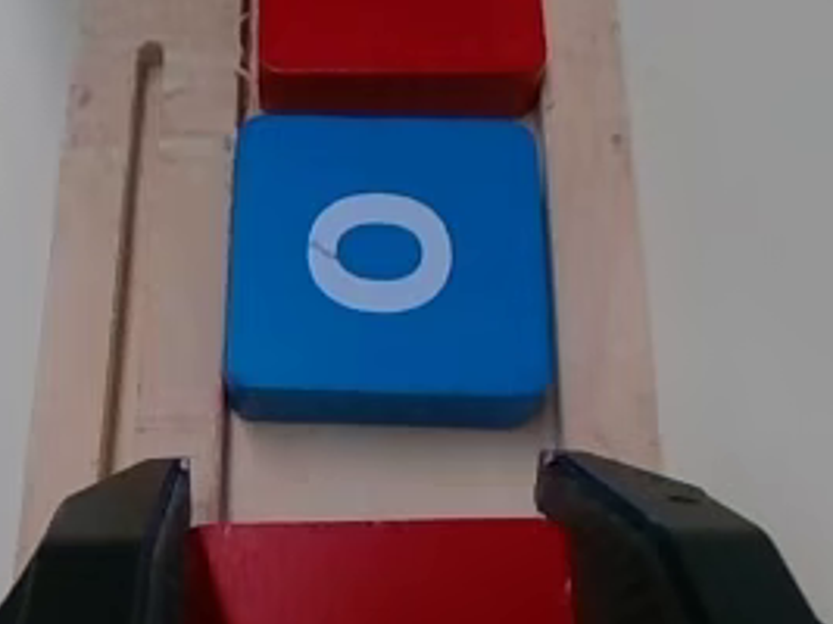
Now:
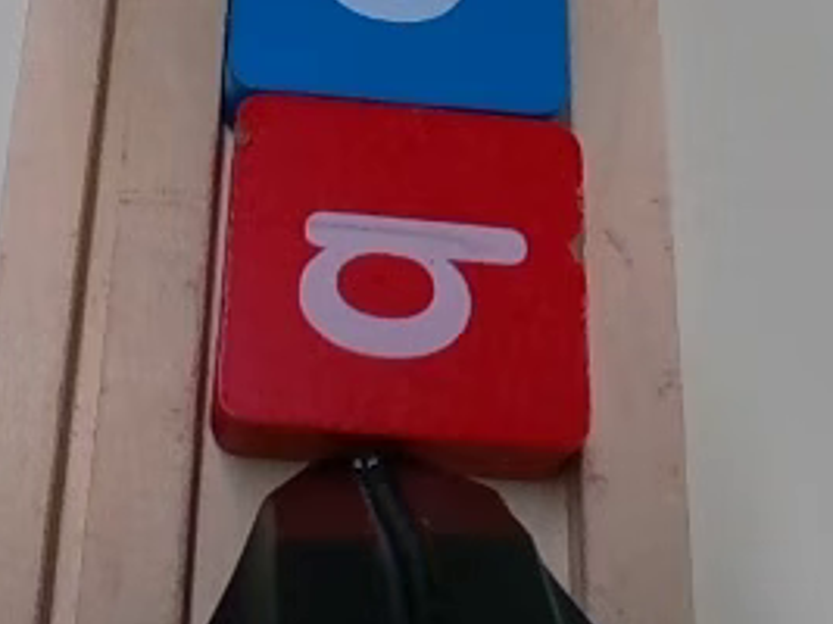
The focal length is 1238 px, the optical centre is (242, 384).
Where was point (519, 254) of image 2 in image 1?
moved
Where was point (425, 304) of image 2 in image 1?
moved
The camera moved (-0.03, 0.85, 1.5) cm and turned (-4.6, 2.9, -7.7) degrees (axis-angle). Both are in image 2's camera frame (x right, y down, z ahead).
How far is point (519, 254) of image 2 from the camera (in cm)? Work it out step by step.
Same point in image 1: it moved, so can't triangulate
Estimated depth ≈ 10.1 cm
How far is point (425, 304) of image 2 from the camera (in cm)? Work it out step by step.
Same point in image 1: it moved, so can't triangulate
Estimated depth ≈ 9.9 cm
